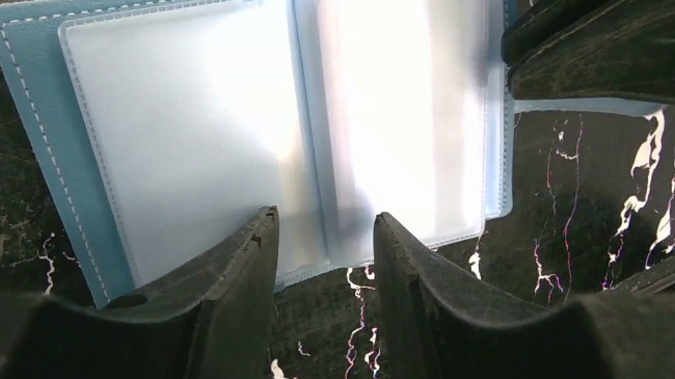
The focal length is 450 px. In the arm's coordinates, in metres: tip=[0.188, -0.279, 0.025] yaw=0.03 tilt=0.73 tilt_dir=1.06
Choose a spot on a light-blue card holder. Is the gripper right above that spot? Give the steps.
Light-blue card holder: pixel (297, 90)
Going straight down, the gripper lands at: (315, 214)
Error right in the picture ≈ -0.008 m
Error up in the picture ≈ 0.042 m
Picture right, in the arm's axes = (cos(yaw), sin(yaw)) = (cos(0.03), sin(0.03)) = (1.000, 0.030)
Picture up, in the arm's axes = (-sin(yaw), cos(yaw)) = (-0.030, 1.000)
Move = error right × picture right + error up × picture up = -0.008 × (1.000, 0.030) + 0.042 × (-0.030, 1.000) = (-0.009, 0.042) m
Target = tip + move = (0.188, -0.279) + (-0.009, 0.042) = (0.179, -0.237) m
Distance to move = √((-0.009)² + 0.042²) = 0.043 m
Lined up (within 0.02 m)? 0.043 ≥ 0.02, so no
